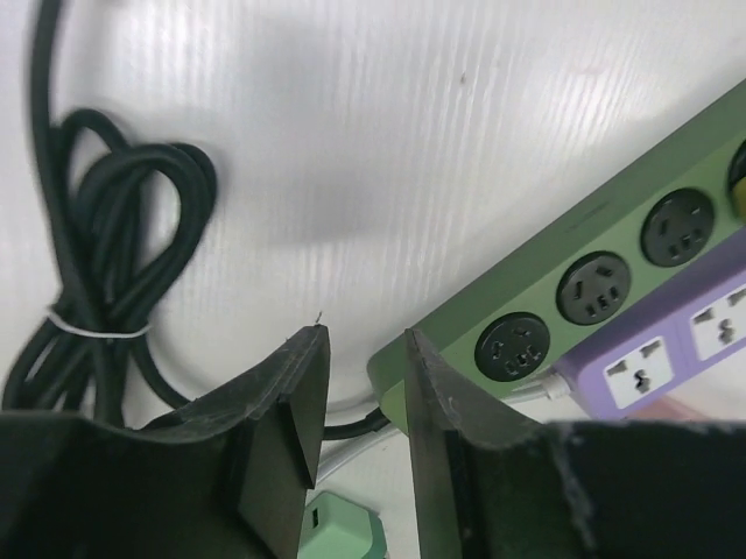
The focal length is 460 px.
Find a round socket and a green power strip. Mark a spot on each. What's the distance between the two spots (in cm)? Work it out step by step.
Round socket: at (511, 348), depth: about 20.7 cm
Green power strip: at (692, 157), depth: about 19.2 cm
Gap in the image plane: about 11.1 cm
Depth gap = 20.7 - 19.2 = 1.5 cm
Total distance = sqrt(gap in the image plane^2 + depth gap^2) = sqrt(11.1^2 + 1.5^2) = 11.2 cm
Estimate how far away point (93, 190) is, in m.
0.15
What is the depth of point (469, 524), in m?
0.06
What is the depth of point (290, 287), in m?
0.21
